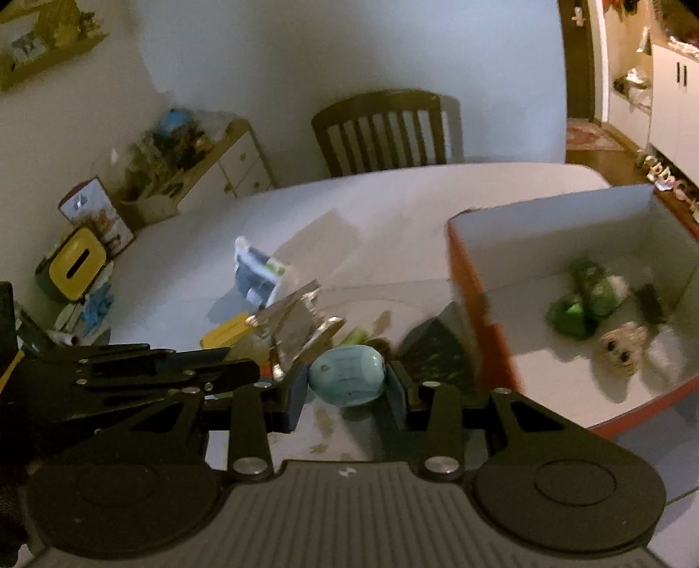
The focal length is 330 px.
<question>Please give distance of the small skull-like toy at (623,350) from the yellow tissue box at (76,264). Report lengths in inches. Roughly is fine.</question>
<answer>about 41 in</answer>
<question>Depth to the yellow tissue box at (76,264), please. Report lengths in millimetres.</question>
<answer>about 617 mm</answer>
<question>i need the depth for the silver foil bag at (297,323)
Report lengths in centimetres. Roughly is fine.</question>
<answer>about 35 cm</answer>
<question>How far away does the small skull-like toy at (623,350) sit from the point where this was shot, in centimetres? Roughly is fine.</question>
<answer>about 22 cm</answer>
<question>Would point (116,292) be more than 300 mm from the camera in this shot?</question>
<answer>yes</answer>
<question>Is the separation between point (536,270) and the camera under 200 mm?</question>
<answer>no</answer>
